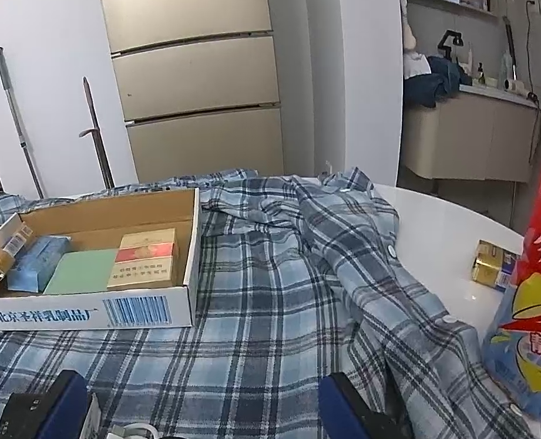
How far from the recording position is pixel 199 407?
0.644 feet

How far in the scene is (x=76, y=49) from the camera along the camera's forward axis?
1379mm

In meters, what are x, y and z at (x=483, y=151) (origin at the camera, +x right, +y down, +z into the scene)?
(0.959, -0.334, 1.393)

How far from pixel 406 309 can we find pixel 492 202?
224.3cm

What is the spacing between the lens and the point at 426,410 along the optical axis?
0.509 ft

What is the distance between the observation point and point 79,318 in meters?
0.24

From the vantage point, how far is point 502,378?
19.1cm

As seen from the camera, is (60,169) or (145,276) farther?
(60,169)

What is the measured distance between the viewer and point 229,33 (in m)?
1.04

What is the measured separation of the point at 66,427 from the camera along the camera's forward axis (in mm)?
72

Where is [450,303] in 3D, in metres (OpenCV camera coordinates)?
(0.163, 0.065, 0.286)

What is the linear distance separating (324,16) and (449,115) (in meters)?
0.62

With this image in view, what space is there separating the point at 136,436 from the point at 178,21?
3.748 ft

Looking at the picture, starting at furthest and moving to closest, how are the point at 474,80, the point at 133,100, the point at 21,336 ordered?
1. the point at 474,80
2. the point at 133,100
3. the point at 21,336

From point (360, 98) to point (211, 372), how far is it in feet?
4.09

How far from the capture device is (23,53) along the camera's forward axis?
4.332 feet

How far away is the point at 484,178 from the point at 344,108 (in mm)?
763

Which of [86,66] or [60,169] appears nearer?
[86,66]

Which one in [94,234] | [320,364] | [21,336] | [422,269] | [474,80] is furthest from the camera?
[474,80]

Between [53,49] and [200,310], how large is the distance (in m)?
1.68

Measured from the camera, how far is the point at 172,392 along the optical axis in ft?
0.68

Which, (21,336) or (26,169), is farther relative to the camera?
(26,169)

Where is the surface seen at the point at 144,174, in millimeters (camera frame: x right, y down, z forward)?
(-434, -169, 1214)
